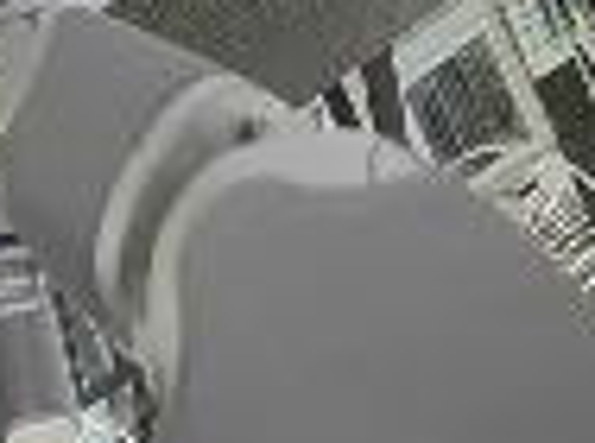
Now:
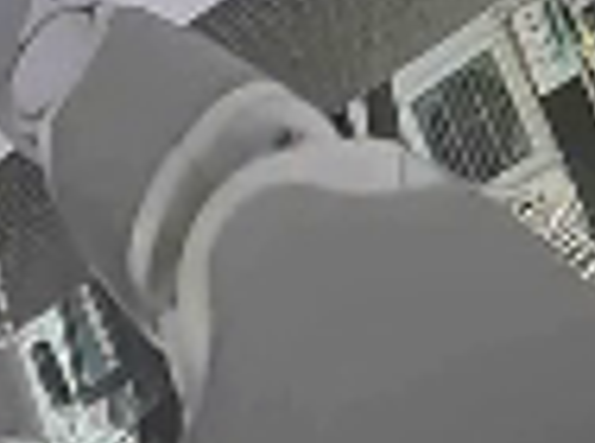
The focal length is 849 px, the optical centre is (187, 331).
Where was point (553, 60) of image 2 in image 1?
[547, 44]
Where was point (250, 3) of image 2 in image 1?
out of view
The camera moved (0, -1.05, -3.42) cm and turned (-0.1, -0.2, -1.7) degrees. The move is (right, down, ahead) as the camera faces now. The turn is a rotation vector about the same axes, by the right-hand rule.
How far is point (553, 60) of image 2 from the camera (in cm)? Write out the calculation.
In image 1: (547, 44)
Lens distortion: too large to triangulate
Depth ≈ 341.3 cm
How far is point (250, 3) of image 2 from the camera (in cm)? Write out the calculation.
In image 1: out of view, so can't triangulate
Depth ≈ 31.3 cm
